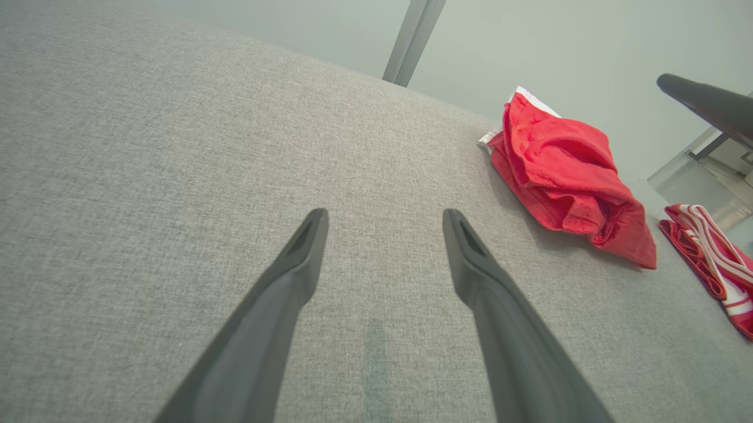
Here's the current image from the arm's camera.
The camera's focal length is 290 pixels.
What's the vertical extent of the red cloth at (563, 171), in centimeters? 5.8 centimetres
